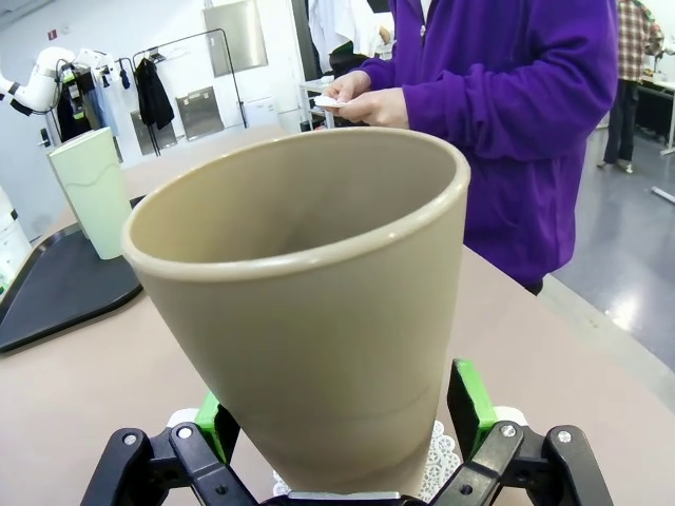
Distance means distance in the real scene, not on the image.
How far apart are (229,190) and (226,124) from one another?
13.950ft

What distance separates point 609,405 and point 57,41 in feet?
14.91

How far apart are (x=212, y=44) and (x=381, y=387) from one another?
169.58 inches

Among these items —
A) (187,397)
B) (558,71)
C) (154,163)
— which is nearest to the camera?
(187,397)

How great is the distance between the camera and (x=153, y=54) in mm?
3185

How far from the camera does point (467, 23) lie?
0.42m

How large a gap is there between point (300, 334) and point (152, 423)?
0.715ft

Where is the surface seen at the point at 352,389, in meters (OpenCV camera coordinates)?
(0.002, 0.025, 0.074)

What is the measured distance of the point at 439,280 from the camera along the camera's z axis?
72mm

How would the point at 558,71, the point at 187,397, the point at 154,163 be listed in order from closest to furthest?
the point at 187,397, the point at 558,71, the point at 154,163

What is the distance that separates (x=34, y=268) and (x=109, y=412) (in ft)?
1.34

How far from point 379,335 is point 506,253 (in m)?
0.52

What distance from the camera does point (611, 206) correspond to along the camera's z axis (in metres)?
2.16

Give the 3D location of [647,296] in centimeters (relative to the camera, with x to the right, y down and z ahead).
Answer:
(145.0, 16.0, 141.9)

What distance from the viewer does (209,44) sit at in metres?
3.40

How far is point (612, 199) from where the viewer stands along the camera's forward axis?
2.23 metres

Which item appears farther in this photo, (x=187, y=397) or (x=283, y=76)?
(x=283, y=76)

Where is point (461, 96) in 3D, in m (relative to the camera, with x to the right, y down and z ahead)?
(0.141, -0.200, 0.415)

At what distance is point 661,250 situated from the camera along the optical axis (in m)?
1.67

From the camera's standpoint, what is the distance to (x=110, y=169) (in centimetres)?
39.5

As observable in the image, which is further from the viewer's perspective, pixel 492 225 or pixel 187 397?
pixel 492 225

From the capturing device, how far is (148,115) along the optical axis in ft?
10.82

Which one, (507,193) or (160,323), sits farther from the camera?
(507,193)
